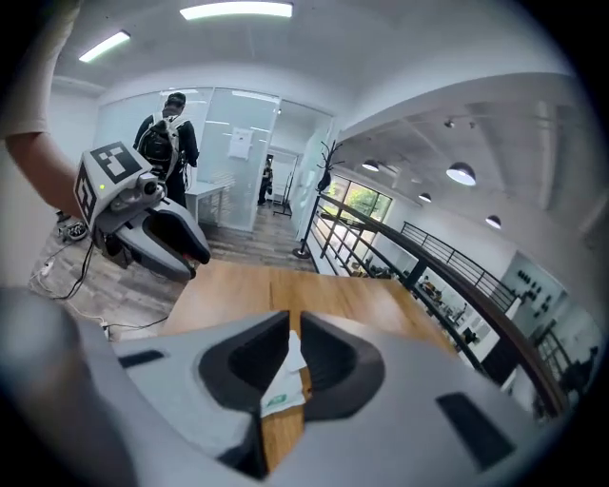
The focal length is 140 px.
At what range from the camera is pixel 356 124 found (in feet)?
5.187

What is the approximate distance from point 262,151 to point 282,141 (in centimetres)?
266.4

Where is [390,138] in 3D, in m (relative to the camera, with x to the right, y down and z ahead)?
(2.959, -3.335, 3.557)

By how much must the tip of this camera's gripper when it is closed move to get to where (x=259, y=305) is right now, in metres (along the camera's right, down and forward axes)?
(-0.110, 0.138, 0.295)

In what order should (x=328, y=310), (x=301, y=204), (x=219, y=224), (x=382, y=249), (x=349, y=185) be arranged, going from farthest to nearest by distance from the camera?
(x=382, y=249), (x=349, y=185), (x=301, y=204), (x=219, y=224), (x=328, y=310)

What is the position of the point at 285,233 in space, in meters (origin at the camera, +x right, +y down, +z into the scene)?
(-0.269, -0.180, 3.025)

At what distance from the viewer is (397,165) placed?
13.613 ft

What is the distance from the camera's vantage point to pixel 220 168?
6.757 feet

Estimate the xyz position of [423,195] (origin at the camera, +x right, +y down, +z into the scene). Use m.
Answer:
(5.155, -1.916, 4.654)

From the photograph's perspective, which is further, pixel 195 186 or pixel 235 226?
pixel 235 226

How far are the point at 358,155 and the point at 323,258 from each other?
14.194 feet

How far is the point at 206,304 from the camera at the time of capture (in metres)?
0.345

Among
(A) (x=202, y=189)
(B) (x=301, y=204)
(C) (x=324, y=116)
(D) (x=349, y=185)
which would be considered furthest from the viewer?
(D) (x=349, y=185)

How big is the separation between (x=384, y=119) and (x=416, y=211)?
683.7 cm

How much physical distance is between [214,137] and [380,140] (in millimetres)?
5065

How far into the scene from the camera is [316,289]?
1.734 ft

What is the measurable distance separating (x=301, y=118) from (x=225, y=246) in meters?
2.482

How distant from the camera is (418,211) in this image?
5.840 meters

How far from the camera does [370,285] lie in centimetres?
63.1

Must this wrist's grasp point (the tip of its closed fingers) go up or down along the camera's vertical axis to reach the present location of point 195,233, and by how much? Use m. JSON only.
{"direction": "up", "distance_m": 0.066}

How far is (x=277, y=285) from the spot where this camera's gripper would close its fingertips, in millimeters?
408

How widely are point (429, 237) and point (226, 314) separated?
25.376ft

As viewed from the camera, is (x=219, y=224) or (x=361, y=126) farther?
(x=219, y=224)

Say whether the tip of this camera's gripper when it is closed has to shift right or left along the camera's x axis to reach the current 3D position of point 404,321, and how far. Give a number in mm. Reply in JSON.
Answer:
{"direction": "right", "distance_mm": 437}

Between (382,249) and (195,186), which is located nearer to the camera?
(195,186)

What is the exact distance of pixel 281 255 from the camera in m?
2.241

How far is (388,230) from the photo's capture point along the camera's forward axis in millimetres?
1035
